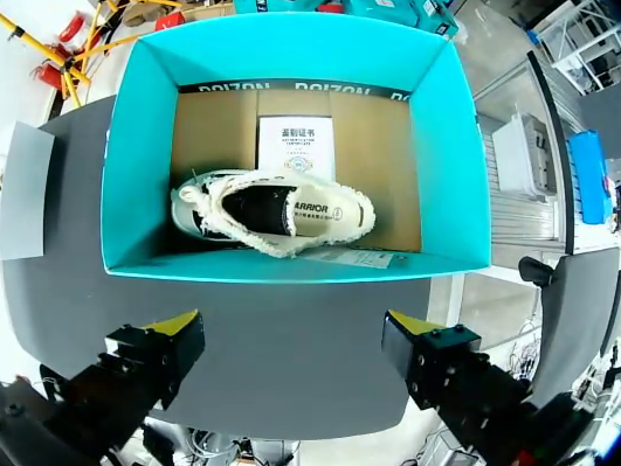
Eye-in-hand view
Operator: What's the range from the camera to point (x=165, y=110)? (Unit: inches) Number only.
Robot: 11.2
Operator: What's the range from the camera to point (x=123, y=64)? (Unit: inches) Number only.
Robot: 38.9
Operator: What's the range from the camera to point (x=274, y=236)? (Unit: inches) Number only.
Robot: 10.9
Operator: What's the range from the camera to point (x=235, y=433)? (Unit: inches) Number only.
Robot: 13.8
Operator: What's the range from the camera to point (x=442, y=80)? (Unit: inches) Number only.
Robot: 9.8
